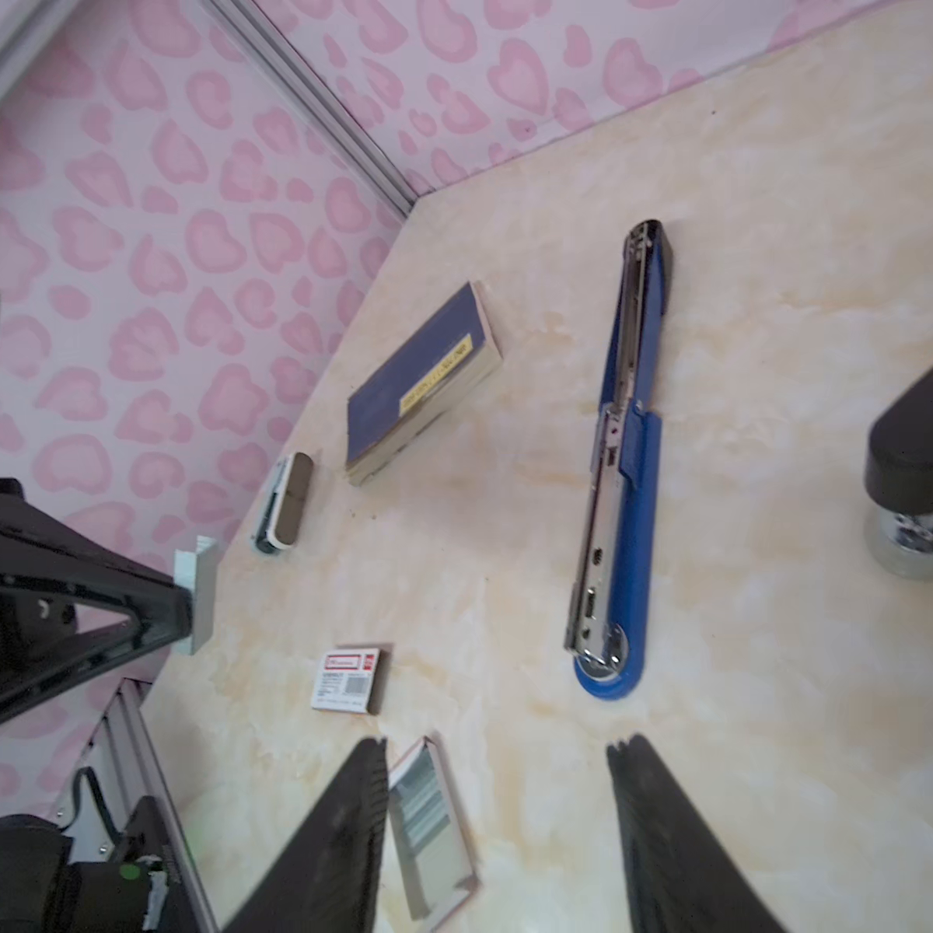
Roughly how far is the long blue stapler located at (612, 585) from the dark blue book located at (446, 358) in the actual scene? about 11 inches
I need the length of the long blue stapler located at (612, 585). about 11 inches
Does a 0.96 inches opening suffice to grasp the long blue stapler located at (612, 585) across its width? nope
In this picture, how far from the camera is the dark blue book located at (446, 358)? about 19 inches
